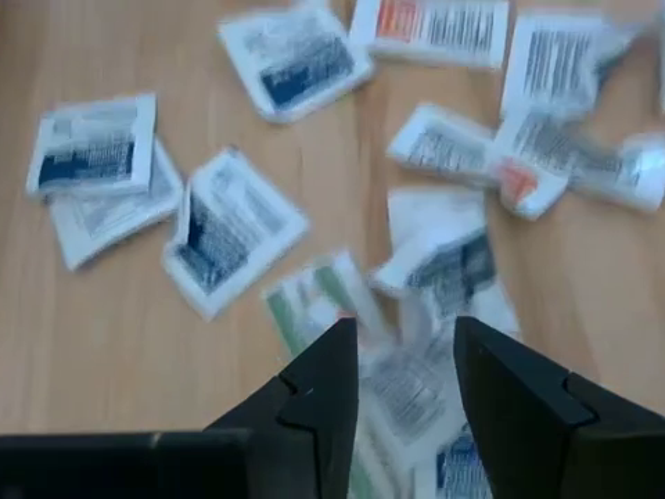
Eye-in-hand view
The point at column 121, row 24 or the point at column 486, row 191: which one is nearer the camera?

the point at column 486, row 191

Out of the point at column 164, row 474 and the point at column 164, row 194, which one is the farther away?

the point at column 164, row 194

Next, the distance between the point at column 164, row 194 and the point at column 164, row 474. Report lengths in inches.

~6.0 in

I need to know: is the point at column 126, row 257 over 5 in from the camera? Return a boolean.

true

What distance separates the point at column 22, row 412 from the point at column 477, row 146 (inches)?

~7.3 in

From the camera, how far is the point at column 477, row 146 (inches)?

~6.4 in

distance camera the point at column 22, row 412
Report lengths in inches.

~6.2 in

